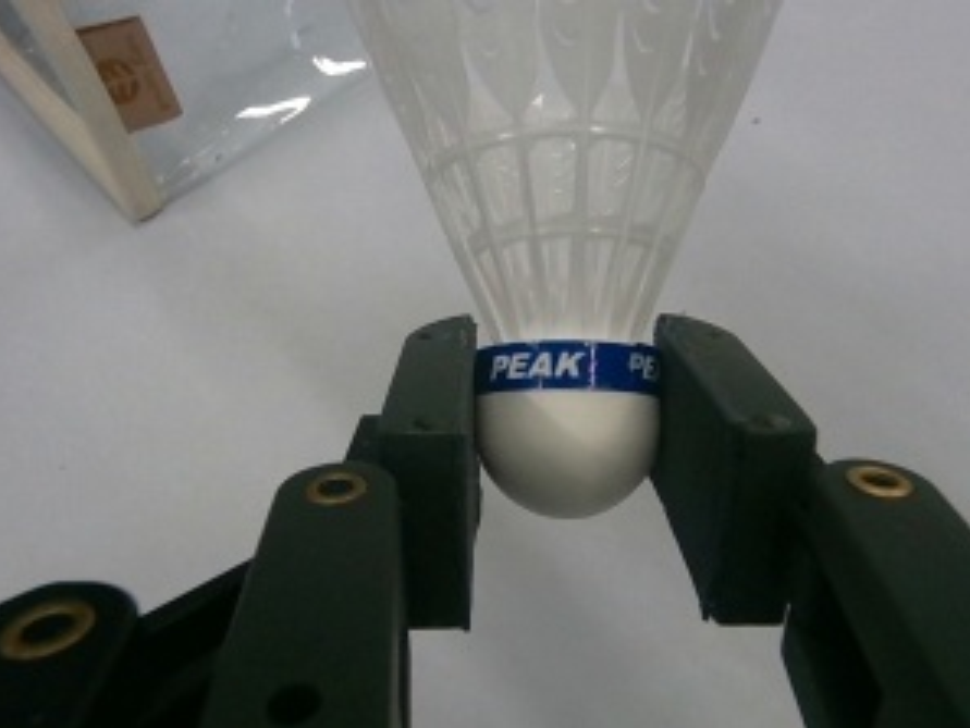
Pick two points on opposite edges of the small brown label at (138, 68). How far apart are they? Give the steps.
Actual size ≈ 1.7 cm
Edges: (107, 84), (159, 58)
Size in pixels = sqrt((159 - 107)^2 + (84 - 58)^2) = 58 px
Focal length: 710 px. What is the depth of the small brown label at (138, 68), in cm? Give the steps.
Distance = focal length * actual size / size in pixels = 710 * 1.7 / 58 = 20.8 cm
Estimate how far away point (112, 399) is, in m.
0.207
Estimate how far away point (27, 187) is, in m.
0.251
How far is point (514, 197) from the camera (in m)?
0.100
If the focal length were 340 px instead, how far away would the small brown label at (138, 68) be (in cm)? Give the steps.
Distance = focal length * actual size / size in pixels = 340 * 1.7 / 58 = 10.0 cm
